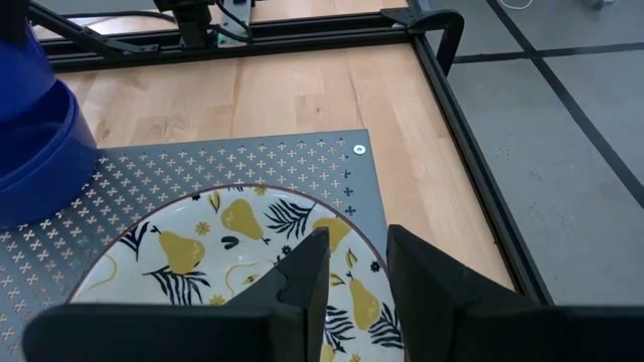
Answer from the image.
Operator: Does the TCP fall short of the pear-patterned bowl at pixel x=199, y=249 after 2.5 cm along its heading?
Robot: yes
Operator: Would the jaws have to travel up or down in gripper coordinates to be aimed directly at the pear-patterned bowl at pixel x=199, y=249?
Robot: Go down.
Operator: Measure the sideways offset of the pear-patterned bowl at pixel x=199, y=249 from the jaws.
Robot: Estimate: 6.8 cm to the left.
